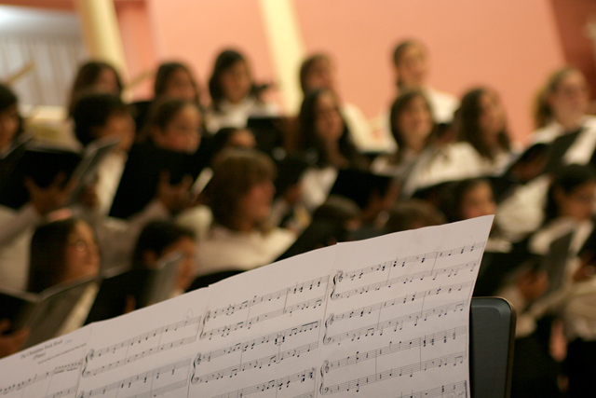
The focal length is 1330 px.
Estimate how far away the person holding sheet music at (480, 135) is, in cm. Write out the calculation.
Endpoints: (475, 88), (491, 174)
Real size: about 36.7 cm
Size in the image = sqrt((491 - 475)^2 + (174 - 88)^2) = 87 px
Depth = focal length * real size / size in the image = 1330 * 36.7 / 87 = 561.0 cm
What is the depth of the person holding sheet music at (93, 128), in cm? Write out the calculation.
Endpoints: (77, 99), (110, 208)
Real size: about 35.6 cm
Size in the image = sqrt((110 - 77)^2 + (208 - 99)^2) = 114 px
Depth = focal length * real size / size in the image = 1330 * 35.6 / 114 = 415.3 cm
